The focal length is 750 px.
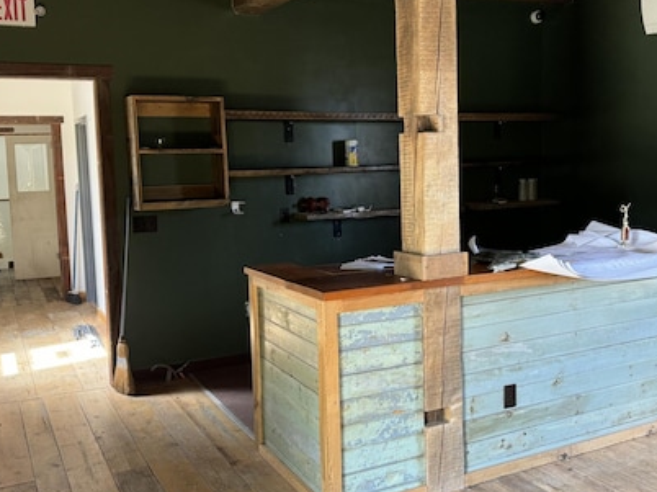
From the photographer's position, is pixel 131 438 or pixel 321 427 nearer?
pixel 321 427

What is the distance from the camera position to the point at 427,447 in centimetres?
313

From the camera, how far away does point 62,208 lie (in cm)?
814

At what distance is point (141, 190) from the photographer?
15.6ft

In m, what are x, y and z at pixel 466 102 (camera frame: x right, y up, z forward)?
(1.07, 1.12, 5.76)

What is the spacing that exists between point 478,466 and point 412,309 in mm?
796

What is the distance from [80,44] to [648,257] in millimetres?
3462

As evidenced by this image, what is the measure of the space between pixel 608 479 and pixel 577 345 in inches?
23.6

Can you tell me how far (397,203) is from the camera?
554 cm

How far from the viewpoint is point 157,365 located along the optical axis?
5.03 m

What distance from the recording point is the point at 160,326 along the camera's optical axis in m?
5.02

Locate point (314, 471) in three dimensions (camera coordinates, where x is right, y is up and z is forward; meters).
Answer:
(-0.05, -0.92, 3.13)

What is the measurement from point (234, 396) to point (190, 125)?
68.7 inches

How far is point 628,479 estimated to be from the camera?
321 centimetres

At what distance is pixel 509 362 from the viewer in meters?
3.29

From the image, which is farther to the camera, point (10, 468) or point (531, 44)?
point (531, 44)

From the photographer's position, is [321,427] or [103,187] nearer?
[321,427]

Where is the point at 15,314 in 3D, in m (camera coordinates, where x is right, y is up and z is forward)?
(-2.93, -0.64, 7.40)

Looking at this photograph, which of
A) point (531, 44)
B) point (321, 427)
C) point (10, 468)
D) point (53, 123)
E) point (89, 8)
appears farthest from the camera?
point (53, 123)

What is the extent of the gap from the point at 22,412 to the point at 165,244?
128 centimetres

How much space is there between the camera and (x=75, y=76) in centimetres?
466

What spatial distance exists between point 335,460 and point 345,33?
10.8 feet

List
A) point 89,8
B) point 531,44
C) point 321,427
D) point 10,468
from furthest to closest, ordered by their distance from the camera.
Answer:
point 531,44, point 89,8, point 10,468, point 321,427
